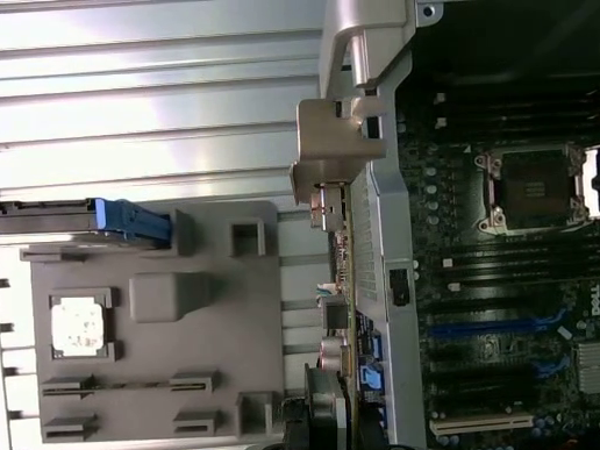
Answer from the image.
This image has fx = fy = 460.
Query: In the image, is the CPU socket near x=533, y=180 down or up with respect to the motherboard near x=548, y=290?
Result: Up.
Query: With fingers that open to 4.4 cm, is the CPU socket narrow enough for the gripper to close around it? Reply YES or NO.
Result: NO.
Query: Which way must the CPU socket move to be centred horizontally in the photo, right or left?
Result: Left.
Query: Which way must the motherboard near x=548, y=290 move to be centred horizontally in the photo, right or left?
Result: Left.
